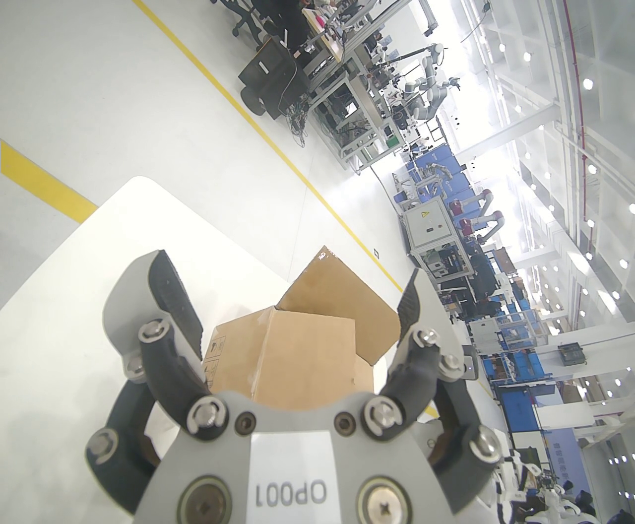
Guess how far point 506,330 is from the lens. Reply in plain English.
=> The scene depth at point 506,330 is 681 centimeters.
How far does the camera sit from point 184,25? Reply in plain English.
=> As far as I can tell, point 184,25 is 171 centimeters from the camera.
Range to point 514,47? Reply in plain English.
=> Point 514,47 has a depth from the camera of 462 centimeters.
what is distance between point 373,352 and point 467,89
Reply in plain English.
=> Going straight from point 373,352 to point 467,89 covers 771 centimeters.
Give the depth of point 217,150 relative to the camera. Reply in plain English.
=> From where the picture was taken, point 217,150 is about 154 centimeters away.
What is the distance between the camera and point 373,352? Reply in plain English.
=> Along the camera's viewing axis, point 373,352 is 45 centimeters out.
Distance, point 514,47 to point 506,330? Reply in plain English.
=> Point 506,330 lies at a distance from point 514,47 of about 730 centimeters.
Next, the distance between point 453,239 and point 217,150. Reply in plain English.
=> The real-world distance between point 453,239 and point 217,150 is approximately 422 centimeters.
